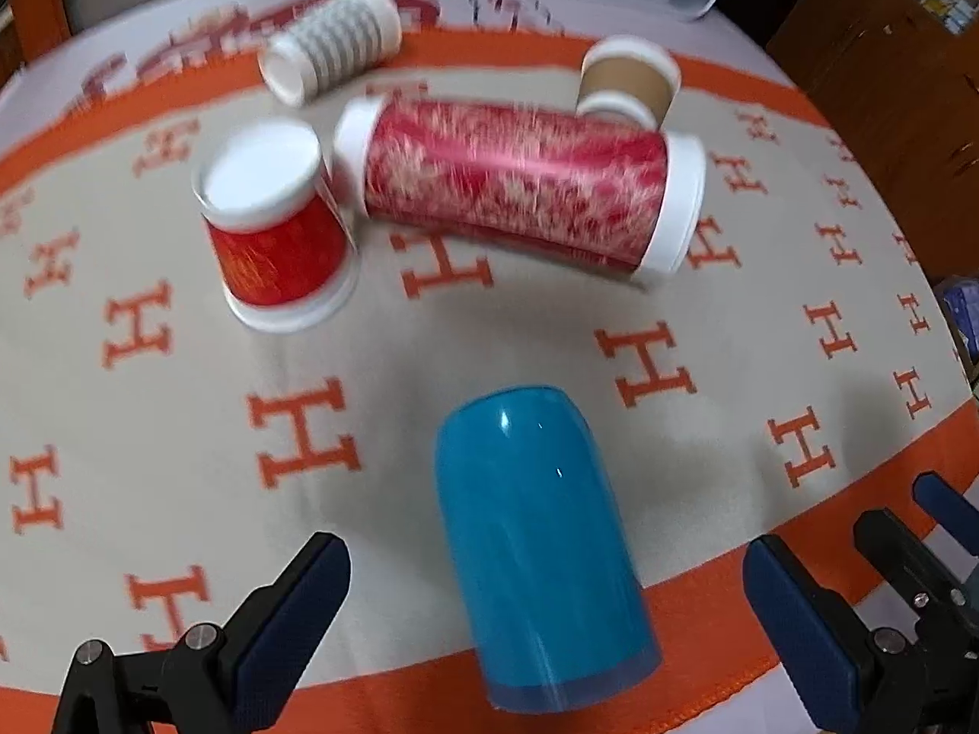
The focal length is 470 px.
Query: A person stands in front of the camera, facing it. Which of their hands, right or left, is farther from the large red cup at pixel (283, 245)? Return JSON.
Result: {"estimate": "left"}
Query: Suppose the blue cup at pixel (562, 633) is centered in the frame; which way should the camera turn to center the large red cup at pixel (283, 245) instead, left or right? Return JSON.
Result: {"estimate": "left"}
